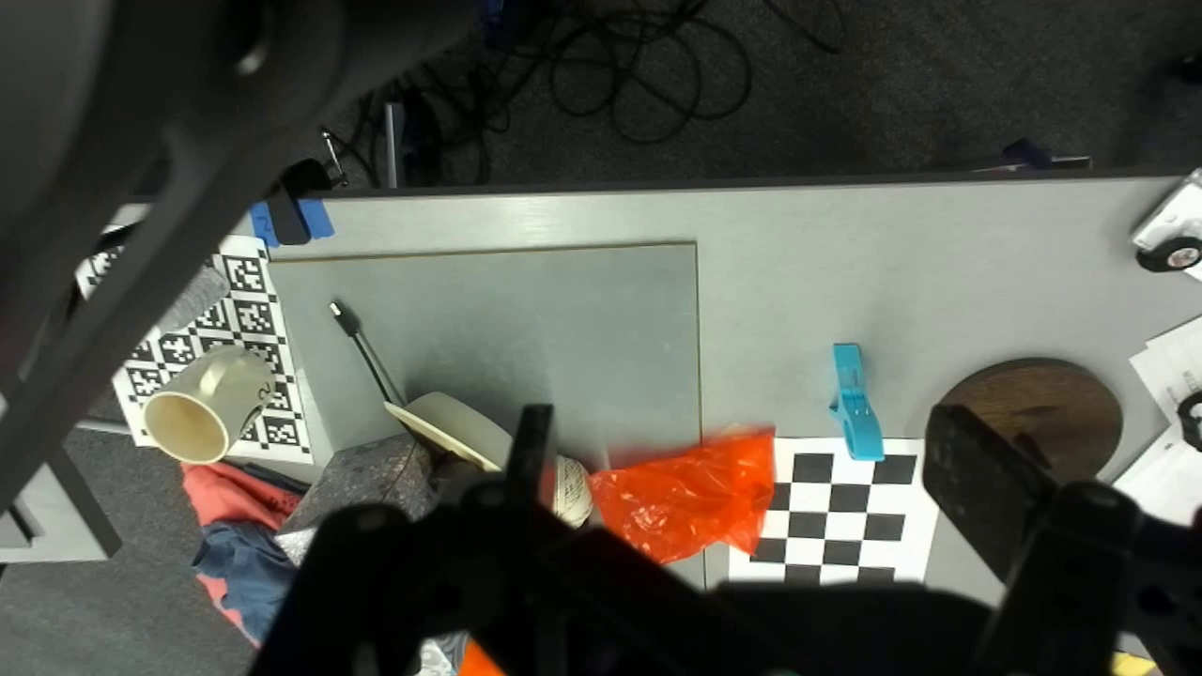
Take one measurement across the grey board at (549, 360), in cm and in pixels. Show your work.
Real size ≈ 41.9 cm
Edges: (306, 371), (697, 354)
Size in pixels = sqrt((697 - 306)^2 + (371 - 354)^2) = 391 px
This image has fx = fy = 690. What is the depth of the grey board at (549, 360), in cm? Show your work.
Depth = focal length * real size / size in pixels = 690 * 41.9 / 391 = 73.9 cm
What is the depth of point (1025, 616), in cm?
8.0
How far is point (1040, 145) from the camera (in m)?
1.262
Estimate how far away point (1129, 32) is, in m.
1.168
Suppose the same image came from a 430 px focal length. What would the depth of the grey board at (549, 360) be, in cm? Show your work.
Depth = focal length * real size / size in pixels = 430 * 41.9 / 391 = 46.1 cm
